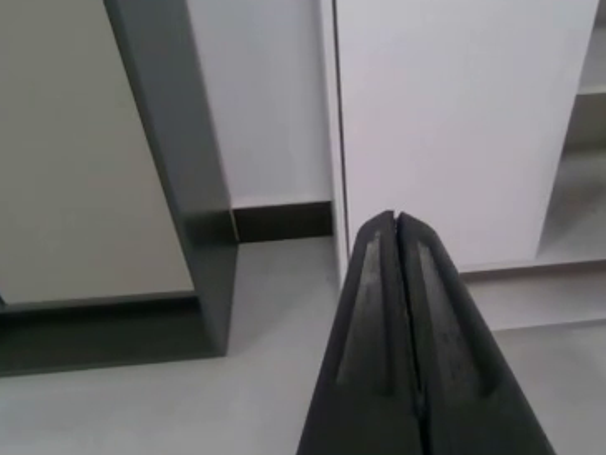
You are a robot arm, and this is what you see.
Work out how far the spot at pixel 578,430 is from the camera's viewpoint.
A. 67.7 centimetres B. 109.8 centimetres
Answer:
A
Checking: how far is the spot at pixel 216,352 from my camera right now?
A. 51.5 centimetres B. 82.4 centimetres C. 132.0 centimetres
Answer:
B
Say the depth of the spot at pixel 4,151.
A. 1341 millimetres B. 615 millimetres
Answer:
B
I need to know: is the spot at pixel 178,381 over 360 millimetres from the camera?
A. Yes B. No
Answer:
A
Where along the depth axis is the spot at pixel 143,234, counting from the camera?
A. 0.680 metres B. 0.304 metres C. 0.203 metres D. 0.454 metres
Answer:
A
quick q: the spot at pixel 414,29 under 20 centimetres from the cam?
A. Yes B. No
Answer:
B
